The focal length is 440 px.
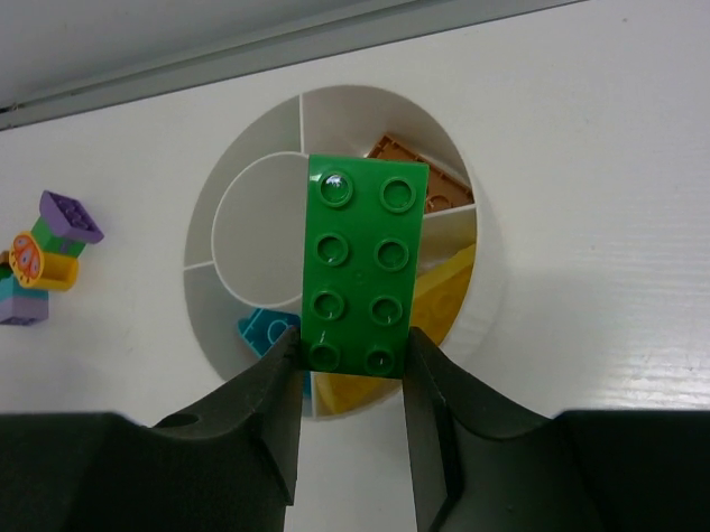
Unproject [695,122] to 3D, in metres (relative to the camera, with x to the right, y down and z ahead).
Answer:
(0.169, -0.071, 0.215)

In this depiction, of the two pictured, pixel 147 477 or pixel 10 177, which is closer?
pixel 147 477

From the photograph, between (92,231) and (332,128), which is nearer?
(332,128)

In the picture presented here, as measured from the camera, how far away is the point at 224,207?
0.184 metres

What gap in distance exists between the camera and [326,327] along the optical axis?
12.9cm

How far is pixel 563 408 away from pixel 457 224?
11.5 cm

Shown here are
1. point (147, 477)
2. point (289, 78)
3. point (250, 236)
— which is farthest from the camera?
point (289, 78)

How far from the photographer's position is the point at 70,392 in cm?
38.7

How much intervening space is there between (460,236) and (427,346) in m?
0.084

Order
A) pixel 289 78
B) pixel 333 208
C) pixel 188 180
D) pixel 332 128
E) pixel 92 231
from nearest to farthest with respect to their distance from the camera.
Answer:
pixel 333 208
pixel 332 128
pixel 289 78
pixel 188 180
pixel 92 231

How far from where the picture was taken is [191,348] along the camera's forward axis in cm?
33.2

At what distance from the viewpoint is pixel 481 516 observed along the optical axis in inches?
2.40

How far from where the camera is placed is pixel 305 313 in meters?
0.128

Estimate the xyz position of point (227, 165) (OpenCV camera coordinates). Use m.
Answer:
(-0.065, -0.052, 0.226)

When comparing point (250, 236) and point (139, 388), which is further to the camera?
point (139, 388)

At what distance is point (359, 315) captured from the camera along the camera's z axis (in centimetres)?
12.8

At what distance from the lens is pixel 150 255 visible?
0.372 meters

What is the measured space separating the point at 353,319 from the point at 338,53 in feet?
0.930

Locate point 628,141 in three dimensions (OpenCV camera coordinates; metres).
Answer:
(0.143, -0.065, 0.227)

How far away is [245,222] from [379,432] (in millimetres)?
147

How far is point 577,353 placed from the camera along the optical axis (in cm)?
21.8

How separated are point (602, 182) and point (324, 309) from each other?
181 millimetres

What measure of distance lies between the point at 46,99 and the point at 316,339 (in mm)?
587
